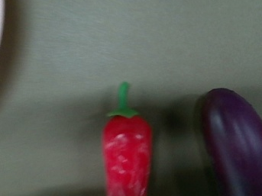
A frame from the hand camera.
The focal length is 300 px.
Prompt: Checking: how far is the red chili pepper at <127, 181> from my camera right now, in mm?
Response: approx. 175 mm

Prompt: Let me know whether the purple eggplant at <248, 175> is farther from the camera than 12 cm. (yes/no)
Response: yes

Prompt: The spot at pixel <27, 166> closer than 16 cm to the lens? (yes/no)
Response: no

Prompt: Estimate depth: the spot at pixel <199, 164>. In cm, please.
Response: approx. 20.4 cm

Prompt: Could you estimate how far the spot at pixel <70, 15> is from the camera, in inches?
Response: approx. 7.4 in

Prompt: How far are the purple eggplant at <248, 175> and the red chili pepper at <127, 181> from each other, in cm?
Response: approx. 7.1 cm

